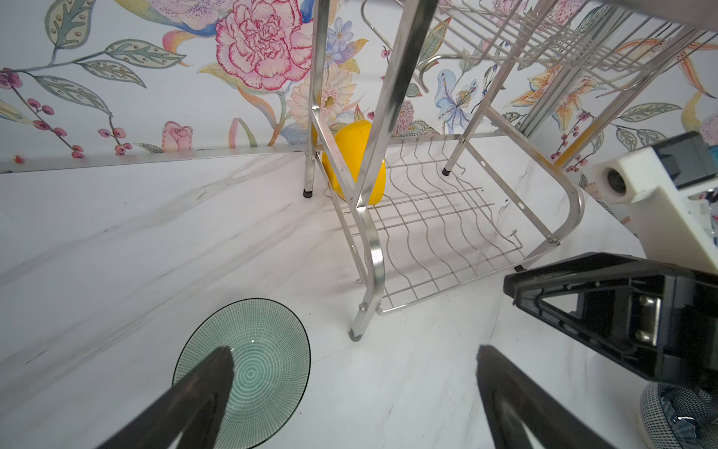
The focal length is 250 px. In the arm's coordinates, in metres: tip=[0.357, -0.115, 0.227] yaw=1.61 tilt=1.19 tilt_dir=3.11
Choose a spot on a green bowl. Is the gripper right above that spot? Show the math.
Green bowl: pixel (255, 326)
Going straight down, the gripper lands at: (314, 420)
Gap right in the picture ≈ -0.071 m
Gap up in the picture ≈ 0.071 m
Picture right, in the arm's axes = (cos(yaw), sin(yaw)) = (cos(1.61), sin(1.61)) = (-0.039, 0.999)
Picture up, in the arm's axes = (-sin(yaw), cos(yaw)) = (-0.999, -0.039)
Move = gap right · picture right + gap up · picture up = -0.071 · (-0.039, 0.999) + 0.071 · (-0.999, -0.039) = (-0.068, -0.074) m
Target = tip + move = (0.357, -0.115) + (-0.068, -0.074) = (0.289, -0.189) m
Length of the move = √((-0.068)² + (-0.074)²) = 0.100 m
Lined up (within 0.02 m)? 0.100 ≥ 0.02, so no
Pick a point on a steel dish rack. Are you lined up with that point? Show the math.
Steel dish rack: pixel (427, 240)
Going straight down, the gripper lands at: (314, 420)
Gap right in the picture ≈ 0.168 m
Gap up in the picture ≈ 0.230 m
Picture right, in the arm's axes = (cos(yaw), sin(yaw)) = (cos(1.61), sin(1.61)) = (-0.039, 0.999)
Picture up, in the arm's axes = (-sin(yaw), cos(yaw)) = (-0.999, -0.039)
Move = gap right · picture right + gap up · picture up = 0.168 · (-0.039, 0.999) + 0.230 · (-0.999, -0.039) = (-0.236, 0.159) m
Target = tip + move = (0.357, -0.115) + (-0.236, 0.159) = (0.121, 0.044) m
Length of the move = √((-0.236)² + 0.159²) = 0.285 m
Lined up (within 0.02 m)? 0.285 ≥ 0.02, so no
